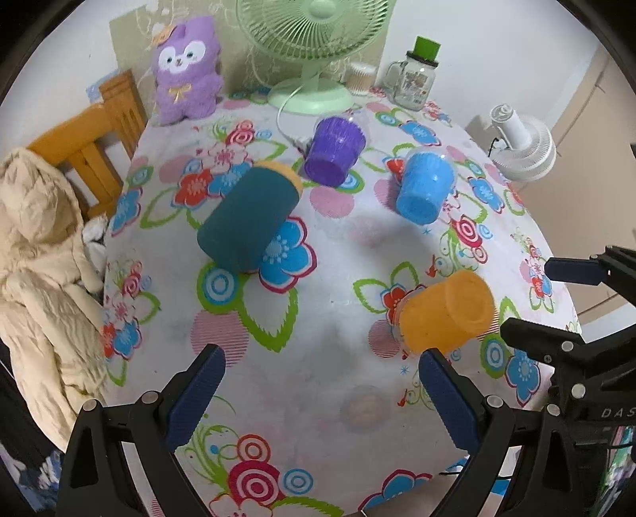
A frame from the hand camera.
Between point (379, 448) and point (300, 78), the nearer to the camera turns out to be point (379, 448).
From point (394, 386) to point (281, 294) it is 138 mm.
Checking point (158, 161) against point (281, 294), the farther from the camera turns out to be point (158, 161).
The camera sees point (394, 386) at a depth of 204 mm.
